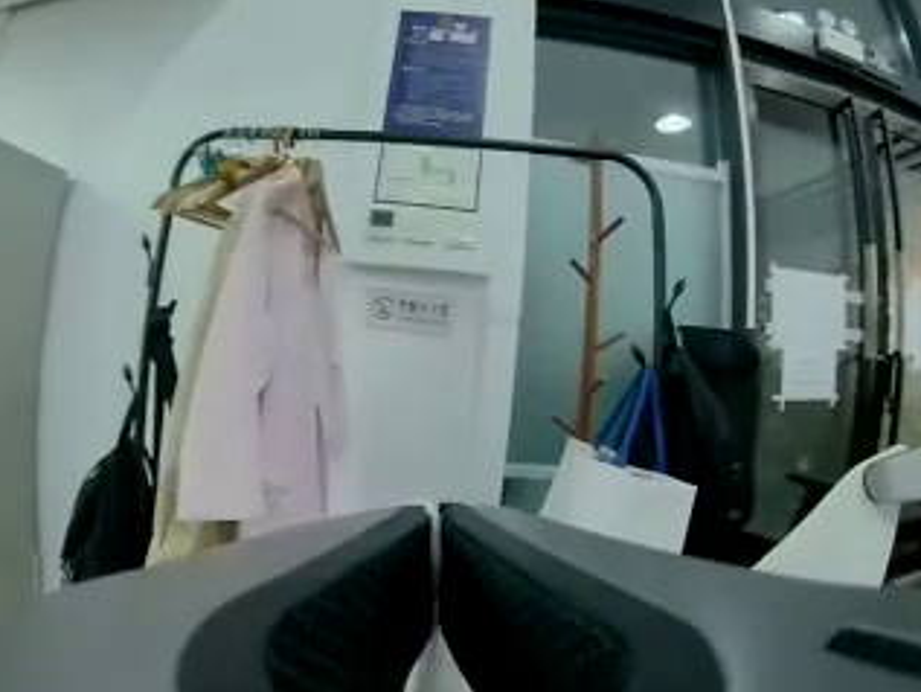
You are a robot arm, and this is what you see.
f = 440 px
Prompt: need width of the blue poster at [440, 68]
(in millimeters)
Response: 289 mm

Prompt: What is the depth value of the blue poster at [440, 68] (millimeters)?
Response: 1286 mm

